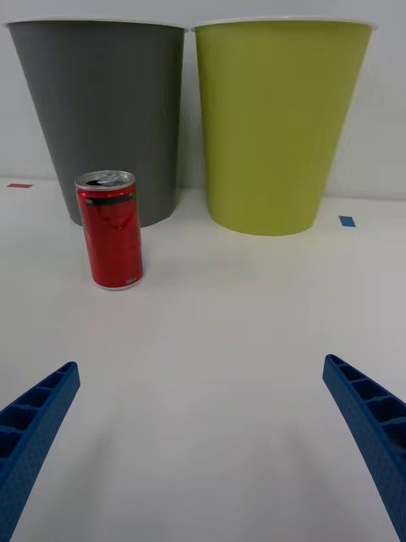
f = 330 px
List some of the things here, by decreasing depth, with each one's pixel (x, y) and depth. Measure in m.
- dark gray bin: [106, 95]; 0.346 m
- yellow-green bin: [276, 95]; 0.337 m
- red soda can: [106, 199]; 0.276 m

